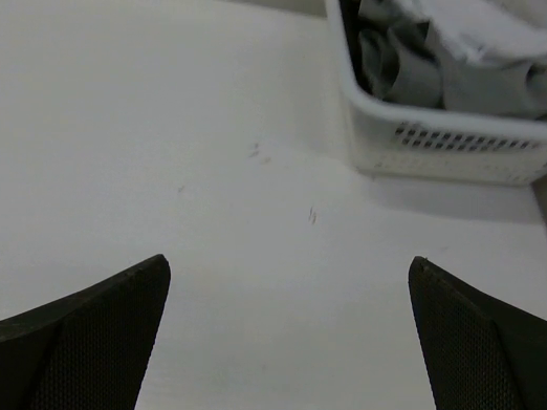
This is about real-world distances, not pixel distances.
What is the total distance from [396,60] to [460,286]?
0.872ft

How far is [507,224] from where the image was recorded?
0.380m

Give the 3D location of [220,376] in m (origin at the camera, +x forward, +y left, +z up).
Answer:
(0.271, 0.035, -0.113)

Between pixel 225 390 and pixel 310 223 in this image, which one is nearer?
pixel 225 390

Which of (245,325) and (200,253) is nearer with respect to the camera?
(245,325)

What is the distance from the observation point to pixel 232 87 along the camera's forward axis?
458mm

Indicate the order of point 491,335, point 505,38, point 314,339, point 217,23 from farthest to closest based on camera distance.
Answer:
point 217,23
point 505,38
point 314,339
point 491,335

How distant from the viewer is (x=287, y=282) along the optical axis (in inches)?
12.59

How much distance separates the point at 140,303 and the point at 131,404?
2.9cm

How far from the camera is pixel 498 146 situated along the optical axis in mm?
340

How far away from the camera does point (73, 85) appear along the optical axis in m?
0.432

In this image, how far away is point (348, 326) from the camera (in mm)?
302

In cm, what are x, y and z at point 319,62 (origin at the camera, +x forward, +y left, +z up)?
(50.9, -5.7, 17.6)

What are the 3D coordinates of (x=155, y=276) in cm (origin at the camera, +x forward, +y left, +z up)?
(13.9, 3.9, -2.4)

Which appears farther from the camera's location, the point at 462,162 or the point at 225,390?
the point at 462,162

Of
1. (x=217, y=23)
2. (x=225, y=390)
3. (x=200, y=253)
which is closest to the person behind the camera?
(x=225, y=390)

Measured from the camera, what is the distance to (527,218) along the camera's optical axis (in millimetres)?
388

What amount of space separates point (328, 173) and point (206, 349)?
0.647ft

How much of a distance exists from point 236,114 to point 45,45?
0.750 feet

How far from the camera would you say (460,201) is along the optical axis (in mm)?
392

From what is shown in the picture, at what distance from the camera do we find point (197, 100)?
17.27 inches

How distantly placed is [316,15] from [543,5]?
0.300 meters

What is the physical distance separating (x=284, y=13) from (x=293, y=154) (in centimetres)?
27.6
